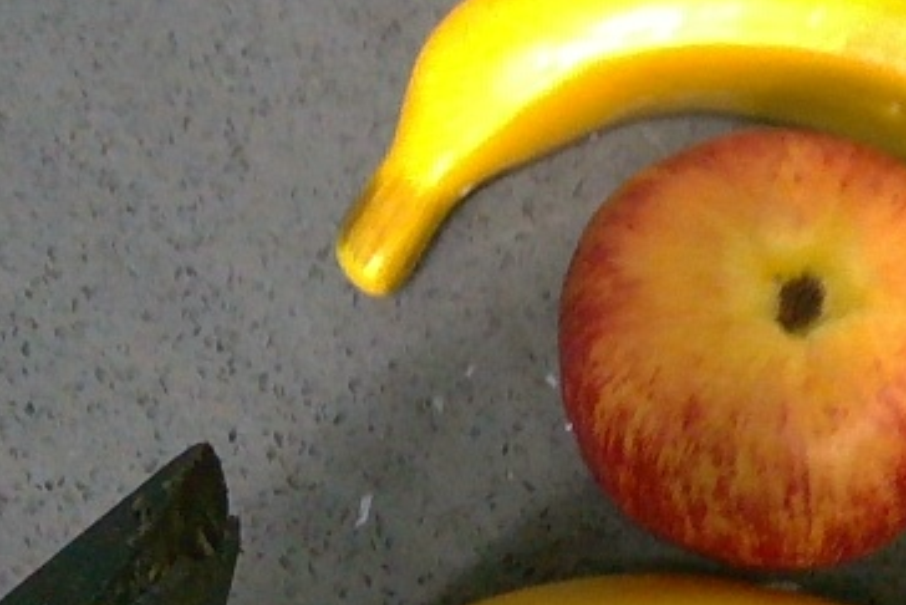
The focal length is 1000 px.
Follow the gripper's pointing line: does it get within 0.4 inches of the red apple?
Nope
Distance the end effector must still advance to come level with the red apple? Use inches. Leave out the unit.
1.4
